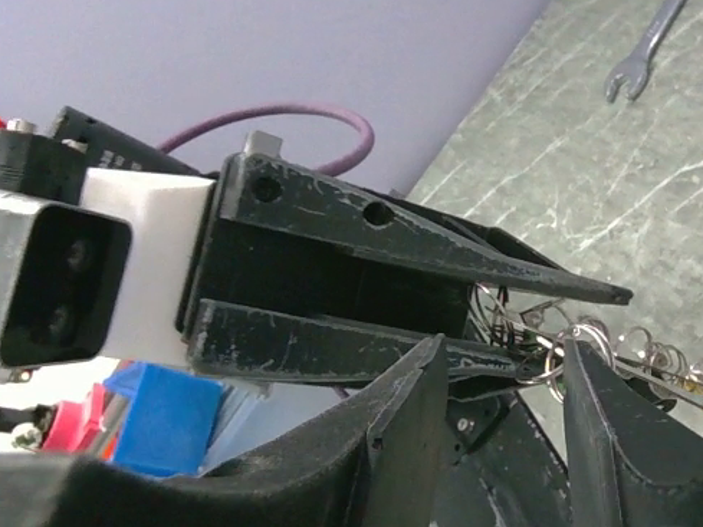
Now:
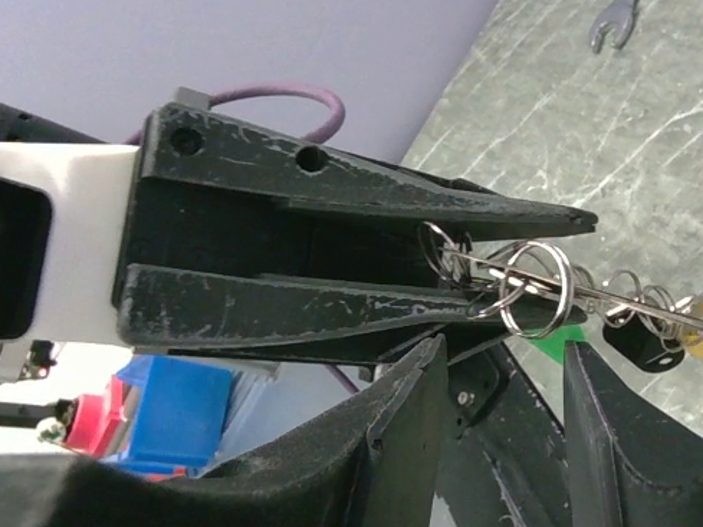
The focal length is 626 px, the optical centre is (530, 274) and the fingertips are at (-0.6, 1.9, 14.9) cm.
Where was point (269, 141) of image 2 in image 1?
[340, 194]
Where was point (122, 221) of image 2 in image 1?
[191, 252]
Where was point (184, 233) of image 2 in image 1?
[251, 270]
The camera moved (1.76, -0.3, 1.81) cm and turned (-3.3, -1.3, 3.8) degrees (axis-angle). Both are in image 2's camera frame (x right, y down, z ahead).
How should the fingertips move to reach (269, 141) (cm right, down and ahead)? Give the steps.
Match in image 1: (340, 194)
Lens distortion: small
Without the rotation = (340, 194) rotated by (3.3, 1.3, -3.8) degrees = (348, 170)
Shift in x = 348 - 269 = 79 px
Pixels from centre = 348 - 530 = -182 px
Depth = (focal length * move right - pixels from centre * move ahead) / shift = (626 * 1.76 - (-182) * 1.81) / 79 = (1101.76 - (-329.42)) / 79 = 1431.18 / 79 = 18.1 cm
Right of the camera = (x - centre x) * depth / focal length = (269 - 530) * 18.1 / 626 = -7.5 cm
Down from the camera = (y - centre y) * depth / focal length = (141 - 274) * 18.1 / 626 = -3.8 cm
Offset = (right, down, depth) - fingertips = (-7.5, -3.8, 18.1) - (-0.6, 1.9, 14.9) = (-6.9, -5.7, 3.2) cm
Between the fingers? no
